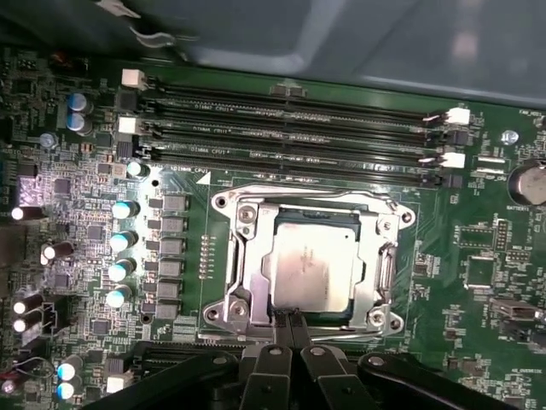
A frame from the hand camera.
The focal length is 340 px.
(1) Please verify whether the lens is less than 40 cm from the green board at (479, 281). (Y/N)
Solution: Y
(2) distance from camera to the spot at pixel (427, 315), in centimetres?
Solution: 18.0 cm.
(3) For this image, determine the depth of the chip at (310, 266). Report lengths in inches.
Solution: 6.5 in or so.
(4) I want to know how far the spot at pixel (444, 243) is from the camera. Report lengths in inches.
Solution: I'd say 7.0 in.
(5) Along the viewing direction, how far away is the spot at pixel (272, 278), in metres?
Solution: 0.165 m.
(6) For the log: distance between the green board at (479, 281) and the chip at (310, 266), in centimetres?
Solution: I get 9.5 cm.
